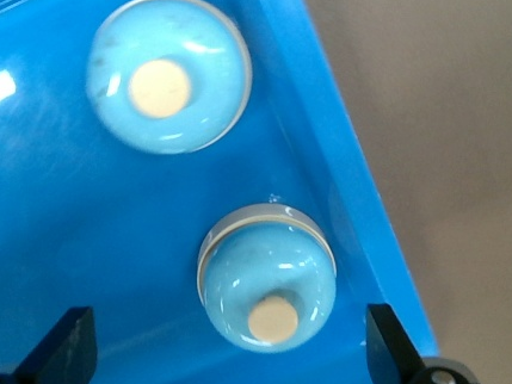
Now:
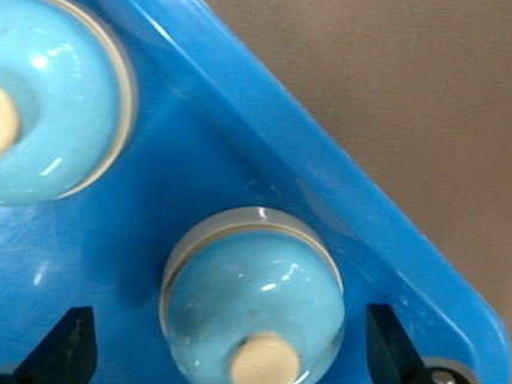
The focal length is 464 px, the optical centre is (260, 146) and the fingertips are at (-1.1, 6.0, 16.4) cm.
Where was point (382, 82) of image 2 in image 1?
[414, 152]
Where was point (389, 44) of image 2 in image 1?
[429, 127]
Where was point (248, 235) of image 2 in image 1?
[283, 226]
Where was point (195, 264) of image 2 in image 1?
[239, 234]
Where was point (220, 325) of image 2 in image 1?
[247, 283]
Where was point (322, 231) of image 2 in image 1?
[332, 243]
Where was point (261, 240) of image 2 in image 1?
[292, 233]
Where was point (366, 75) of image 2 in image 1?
[405, 144]
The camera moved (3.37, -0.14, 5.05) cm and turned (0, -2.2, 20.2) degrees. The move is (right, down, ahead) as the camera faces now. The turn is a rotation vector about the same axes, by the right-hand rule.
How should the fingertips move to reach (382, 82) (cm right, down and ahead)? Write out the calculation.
In image 1: (414, 152)
Lens distortion: small
Corrected for the turn = (414, 152) rotated by (0, 2.2, -20.2) degrees = (426, 95)
Parallax in x = 426 - 382 = 44 px
Pixels from centre = 426 - 260 = 166 px
Depth = (focal length × move right - pixels from centre × move ahead) / parallax = (464 × 3.37 - 166 × 5.05) / 44 = (1563.68 - 838.3) / 44 = 725.38 / 44 = 16.5 cm
Right of the camera = (x - centre x) × depth / focal length = (382 - 260) × 16.5 / 464 = 4.3 cm
Down from the camera = (y - centre y) × depth / focal length = (82 - 146) × 16.5 / 464 = -2.3 cm
Offset = (right, down, depth) - fingertips = (4.3, -2.3, 16.5) - (-1.1, 6.0, 16.4) = (5.4, -8.3, 0.1) cm
Between the fingers? no
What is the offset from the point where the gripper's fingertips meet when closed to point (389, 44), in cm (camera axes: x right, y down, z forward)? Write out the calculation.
In image 1: (429, 127)
Lens distortion: small
Corrected for the turn = (429, 127) rotated by (0, 2.2, -20.2) degrees = (432, 66)
Parallax in x = 432 - 389 = 43 px
Pixels from centre = 432 - 260 = 172 px
Depth = (focal length × move right - pixels from centre × move ahead) / parallax = (464 × 3.37 - 172 × 5.05) / 43 = (1563.68 - 868.6) / 43 = 695.08 / 43 = 16.2 cm
Right of the camera = (x - centre x) × depth / focal length = (389 - 260) × 16.2 / 464 = 4.5 cm
Down from the camera = (y - centre y) × depth / focal length = (44 - 146) × 16.2 / 464 = -3.6 cm
Offset = (right, down, depth) - fingertips = (4.5, -3.6, 16.2) - (-1.1, 6.0, 16.4) = (5.6, -9.6, -0.2) cm
Between the fingers? no
